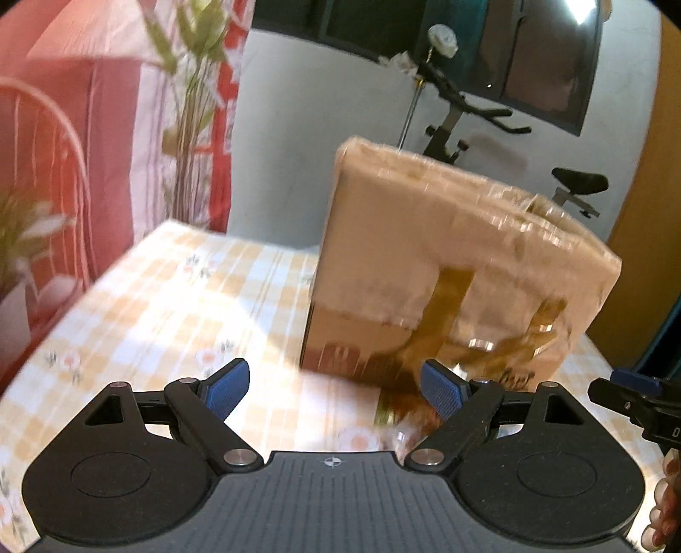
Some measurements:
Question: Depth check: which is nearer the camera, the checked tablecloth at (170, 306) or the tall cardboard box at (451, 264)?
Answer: the tall cardboard box

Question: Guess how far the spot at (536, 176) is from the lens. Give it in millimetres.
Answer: roughly 1163 millimetres

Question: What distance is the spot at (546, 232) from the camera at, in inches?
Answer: roughly 8.2 inches

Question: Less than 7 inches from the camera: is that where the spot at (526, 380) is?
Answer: no

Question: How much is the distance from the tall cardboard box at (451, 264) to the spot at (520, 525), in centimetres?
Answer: roughly 22.0 centimetres

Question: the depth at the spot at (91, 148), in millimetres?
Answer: roughly 309 millimetres

